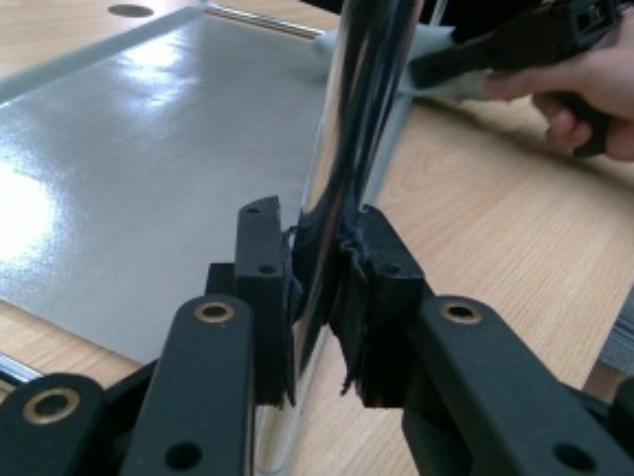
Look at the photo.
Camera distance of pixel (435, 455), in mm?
73 millimetres
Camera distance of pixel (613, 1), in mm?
308 millimetres
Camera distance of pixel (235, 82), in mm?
393 millimetres
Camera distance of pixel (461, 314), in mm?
79 millimetres
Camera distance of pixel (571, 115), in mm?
341 millimetres
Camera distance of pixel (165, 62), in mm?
401 millimetres
